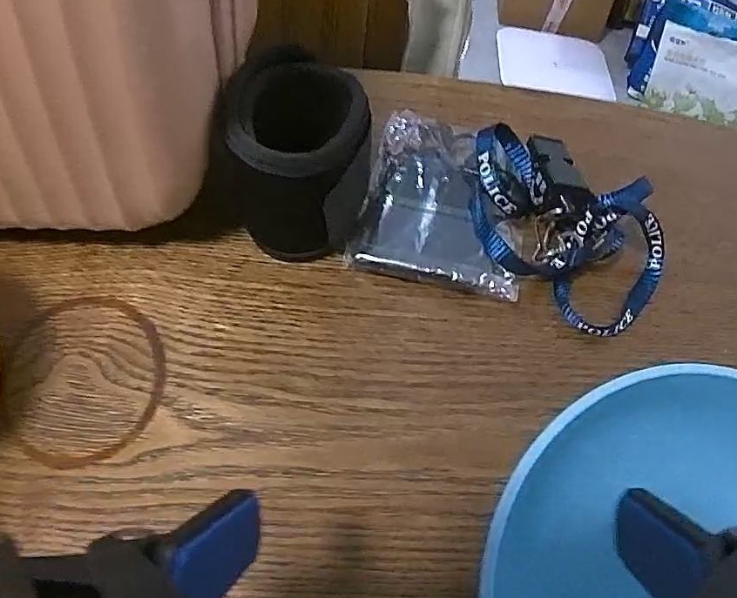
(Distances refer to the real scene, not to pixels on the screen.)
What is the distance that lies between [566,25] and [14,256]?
173.0 centimetres

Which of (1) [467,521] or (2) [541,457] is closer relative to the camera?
(2) [541,457]

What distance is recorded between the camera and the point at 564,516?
183 mm

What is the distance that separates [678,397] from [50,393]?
9.47 inches

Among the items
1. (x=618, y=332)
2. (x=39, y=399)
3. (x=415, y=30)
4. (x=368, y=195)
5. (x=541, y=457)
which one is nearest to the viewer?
(x=541, y=457)

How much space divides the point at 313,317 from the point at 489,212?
9.3cm

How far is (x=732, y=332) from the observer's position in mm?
282

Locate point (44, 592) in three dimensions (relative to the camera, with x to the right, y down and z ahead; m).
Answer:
(-0.050, 0.042, 0.082)

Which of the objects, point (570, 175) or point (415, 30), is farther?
point (415, 30)

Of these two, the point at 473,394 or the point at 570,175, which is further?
the point at 570,175

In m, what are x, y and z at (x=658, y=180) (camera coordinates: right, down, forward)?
(0.160, -0.068, 0.335)

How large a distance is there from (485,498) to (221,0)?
8.60 inches

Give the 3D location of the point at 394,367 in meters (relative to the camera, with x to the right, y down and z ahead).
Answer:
(0.010, 0.028, 0.264)

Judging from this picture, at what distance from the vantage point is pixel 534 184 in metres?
0.301

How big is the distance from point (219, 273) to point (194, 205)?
4.4 cm

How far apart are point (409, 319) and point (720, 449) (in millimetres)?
139

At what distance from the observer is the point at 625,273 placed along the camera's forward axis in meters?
0.297

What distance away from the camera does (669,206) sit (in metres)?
0.325

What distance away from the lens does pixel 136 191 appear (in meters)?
0.250

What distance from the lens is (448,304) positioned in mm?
283

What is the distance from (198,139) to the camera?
249mm

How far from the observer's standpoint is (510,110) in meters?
0.356

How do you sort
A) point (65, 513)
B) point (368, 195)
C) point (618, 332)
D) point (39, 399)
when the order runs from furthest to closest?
point (368, 195) → point (618, 332) → point (39, 399) → point (65, 513)
